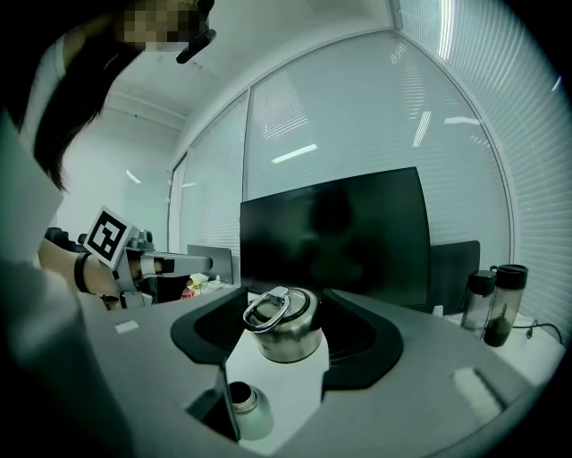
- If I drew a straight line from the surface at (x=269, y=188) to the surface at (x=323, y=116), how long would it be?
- Approximately 43.8 cm.
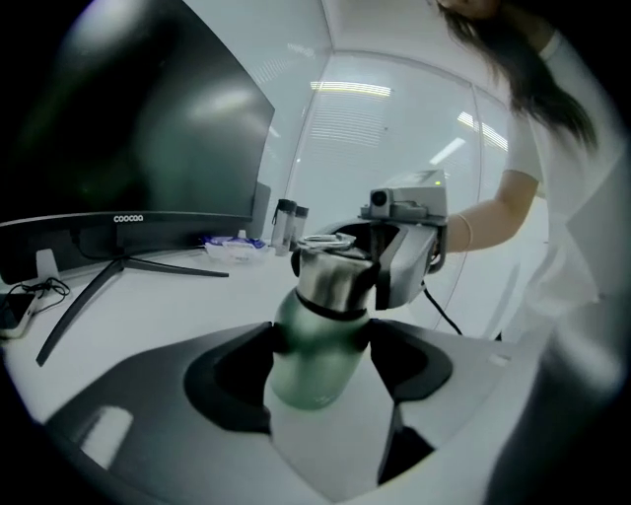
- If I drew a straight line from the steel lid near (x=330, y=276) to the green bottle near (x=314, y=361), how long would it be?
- Approximately 4.4 cm.
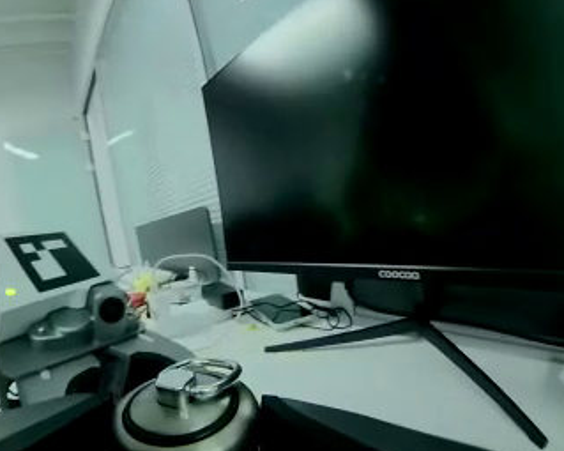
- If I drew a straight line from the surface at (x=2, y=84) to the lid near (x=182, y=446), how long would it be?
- Approximately 344.7 cm.
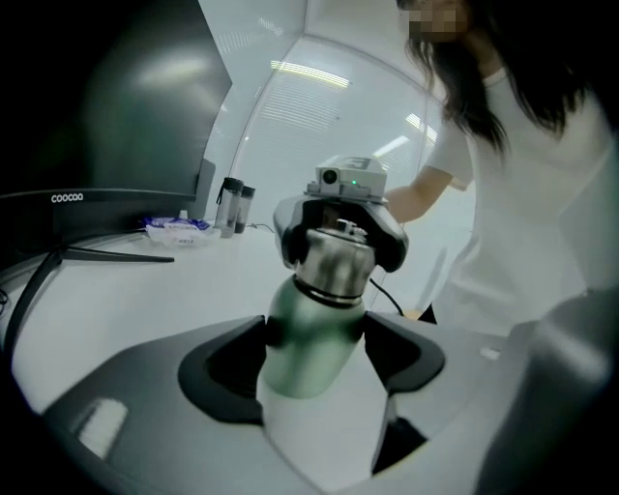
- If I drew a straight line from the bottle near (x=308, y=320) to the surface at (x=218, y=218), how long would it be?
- Approximately 48.1 cm.
